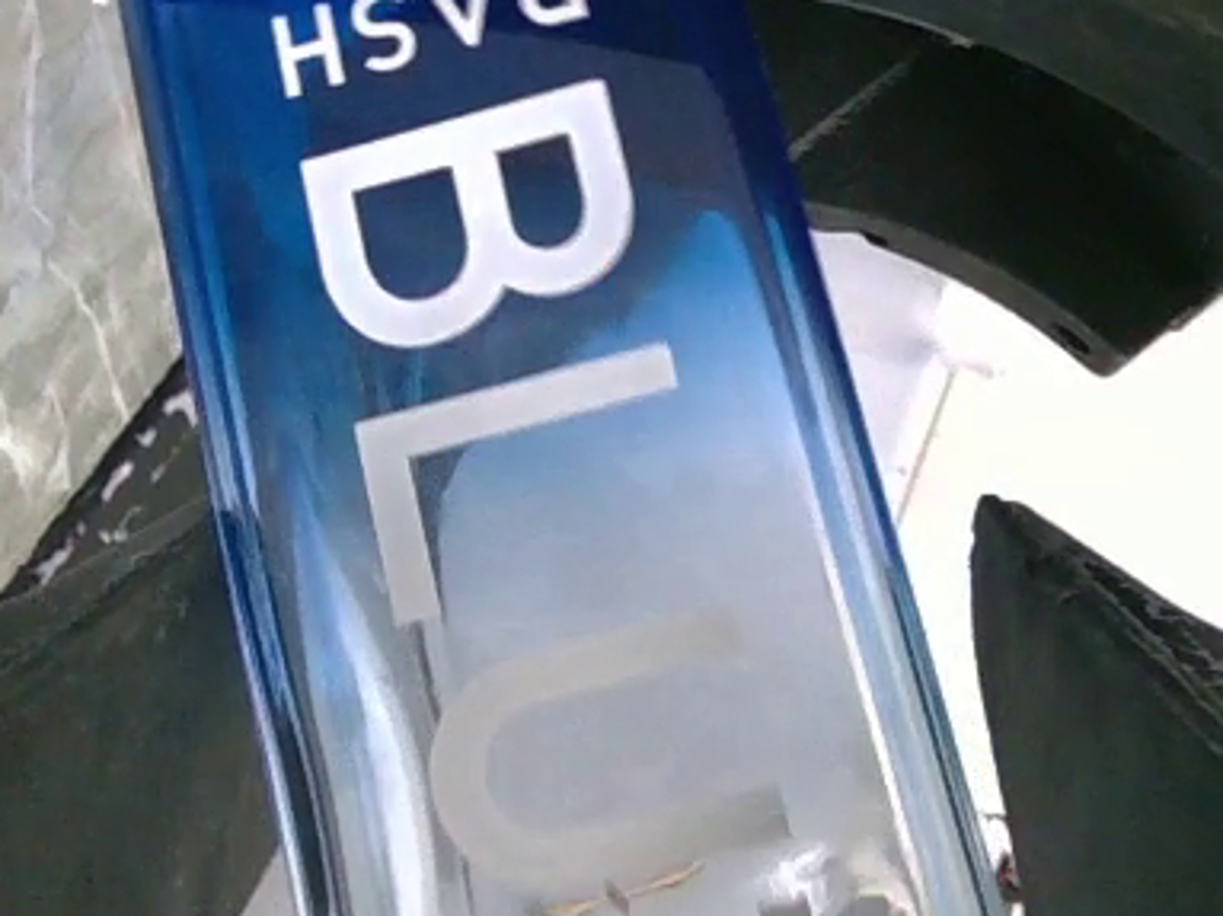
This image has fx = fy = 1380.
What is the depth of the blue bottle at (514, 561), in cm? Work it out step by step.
Real size ~ 5.3 cm
Opposite edges: (241, 620), (875, 484)
Size in the image = sqrt((875 - 241)**2 + (620 - 484)**2) = 648 px
Distance = focal length * real size / size in the image = 1380 * 5.3 / 648 = 11.3 cm
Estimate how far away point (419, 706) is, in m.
0.108
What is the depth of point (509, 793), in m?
0.106
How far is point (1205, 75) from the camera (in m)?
0.100
